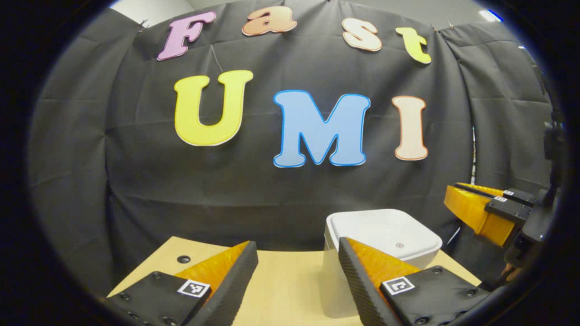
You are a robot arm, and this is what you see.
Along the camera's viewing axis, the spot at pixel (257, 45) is 61.0 centimetres out.
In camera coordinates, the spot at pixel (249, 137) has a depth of 64.7 centimetres.
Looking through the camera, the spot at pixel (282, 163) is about 64.9 centimetres away.
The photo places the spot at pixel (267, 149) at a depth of 65.1 centimetres.
